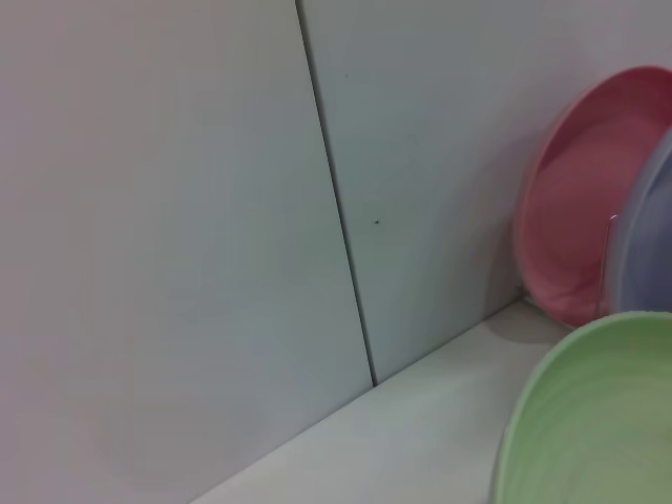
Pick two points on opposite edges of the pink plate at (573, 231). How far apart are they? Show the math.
Physical span: about 18.1 cm
Edge pixels: (543, 310), (627, 69)
Span in pixels = sqrt((627 - 543)^2 + (310 - 69)^2) = 255 px
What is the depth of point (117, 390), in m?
0.378
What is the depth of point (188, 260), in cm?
37.3
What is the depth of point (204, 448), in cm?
43.0
